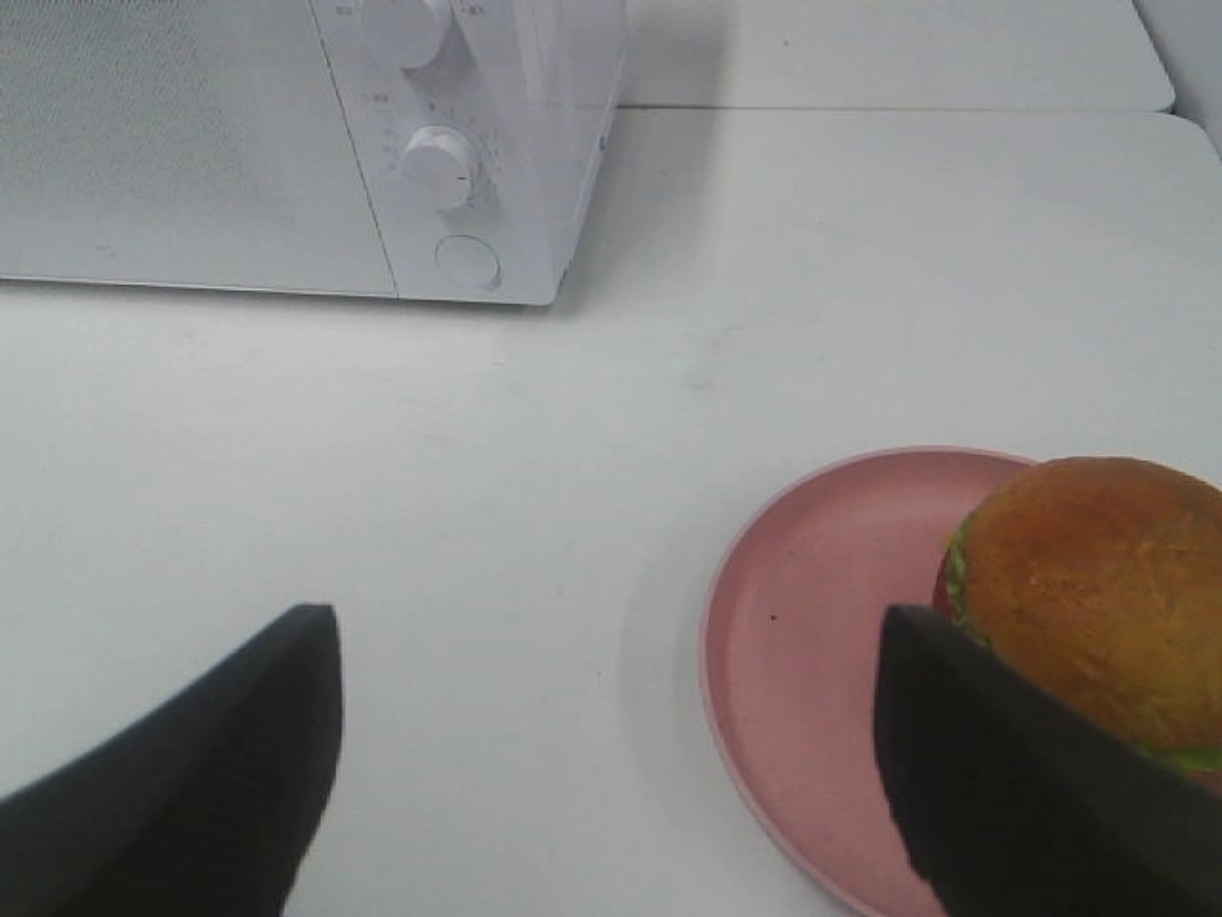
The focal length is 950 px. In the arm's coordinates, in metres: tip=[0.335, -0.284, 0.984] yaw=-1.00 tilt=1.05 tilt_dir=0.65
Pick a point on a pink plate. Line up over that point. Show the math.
Pink plate: pixel (821, 633)
Spot straight below the gripper: below the image
Error right in the image ≈ 0.060 m
Error up in the image ≈ 0.130 m
Image right, in the arm's axes = (cos(yaw), sin(yaw)) = (cos(-1.00), sin(-1.00)) = (0.540, -0.841)
Image up, in the arm's axes = (-sin(yaw), cos(yaw)) = (0.841, 0.540)
Move = error right × image right + error up × image up = 0.060 × (0.540, -0.841) + 0.130 × (0.841, 0.540) = (0.142, 0.020) m
Target = tip + move = (0.335, -0.284) + (0.142, 0.020) = (0.477, -0.264) m
Length of the move = √(0.142² + 0.020²) = 0.143 m
Lined up before moving (within 0.02 m)? 0.143 ≥ 0.02, so no
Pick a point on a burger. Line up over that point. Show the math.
Burger: pixel (1098, 595)
Spot straight below the gripper: below the image
Error right in the image ≈ 0.135 m
Error up in the image ≈ 0.096 m
Image right, in the arm's axes = (cos(yaw), sin(yaw)) = (cos(-1.00), sin(-1.00)) = (0.540, -0.841)
Image up, in the arm's axes = (-sin(yaw), cos(yaw)) = (0.841, 0.540)
Move = error right × image right + error up × image up = 0.135 × (0.540, -0.841) + 0.096 × (0.841, 0.540) = (0.154, -0.062) m
Target = tip + move = (0.335, -0.284) + (0.154, -0.062) = (0.489, -0.346) m
Length of the move = √(0.154² + (-0.062)²) = 0.166 m
Lined up before moving (within 0.02 m)? 0.166 ≥ 0.02, so no
